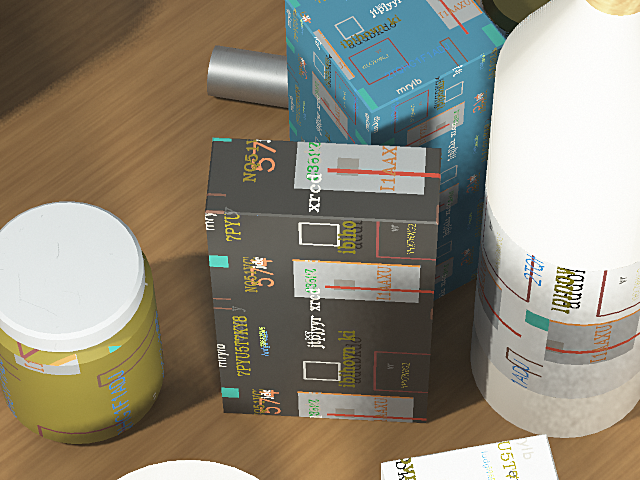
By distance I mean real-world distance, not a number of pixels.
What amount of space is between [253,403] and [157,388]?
0.047 meters

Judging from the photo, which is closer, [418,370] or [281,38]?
[418,370]

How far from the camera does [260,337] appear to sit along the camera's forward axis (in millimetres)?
1084

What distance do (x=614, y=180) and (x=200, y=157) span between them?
1.090 feet

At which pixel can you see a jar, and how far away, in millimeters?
[77, 323], 1058 millimeters

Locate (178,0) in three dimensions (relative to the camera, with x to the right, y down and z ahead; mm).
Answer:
(-76, -129, 1283)

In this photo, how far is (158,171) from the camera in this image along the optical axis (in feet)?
4.017

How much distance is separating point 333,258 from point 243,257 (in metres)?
0.039

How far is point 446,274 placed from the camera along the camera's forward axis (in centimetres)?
116.6

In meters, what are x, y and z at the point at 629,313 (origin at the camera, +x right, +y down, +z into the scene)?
(0.137, 0.032, 1.049)

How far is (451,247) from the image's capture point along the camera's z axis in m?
1.147

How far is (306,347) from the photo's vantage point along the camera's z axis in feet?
3.572

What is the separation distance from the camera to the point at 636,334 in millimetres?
1073

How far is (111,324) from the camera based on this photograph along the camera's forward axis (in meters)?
1.061

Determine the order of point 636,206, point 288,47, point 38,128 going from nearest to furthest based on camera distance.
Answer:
point 636,206
point 288,47
point 38,128

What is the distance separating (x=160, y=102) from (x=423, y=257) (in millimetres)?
277

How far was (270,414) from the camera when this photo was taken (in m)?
1.147

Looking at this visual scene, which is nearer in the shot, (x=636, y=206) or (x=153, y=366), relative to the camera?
(x=636, y=206)
